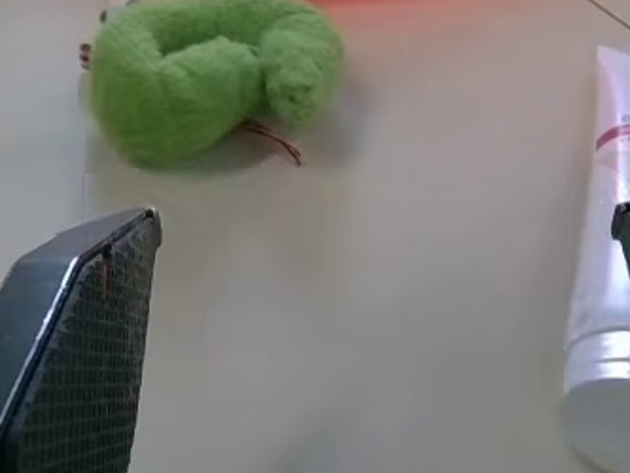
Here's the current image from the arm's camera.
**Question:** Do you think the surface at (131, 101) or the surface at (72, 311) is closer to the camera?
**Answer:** the surface at (72, 311)

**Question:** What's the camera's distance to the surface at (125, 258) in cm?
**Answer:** about 8.8 centimeters

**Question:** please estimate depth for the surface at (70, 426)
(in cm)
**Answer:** about 6.9 centimeters

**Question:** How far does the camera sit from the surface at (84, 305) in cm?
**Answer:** about 7.4 centimeters

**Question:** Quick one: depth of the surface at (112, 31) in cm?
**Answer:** about 19.3 centimeters

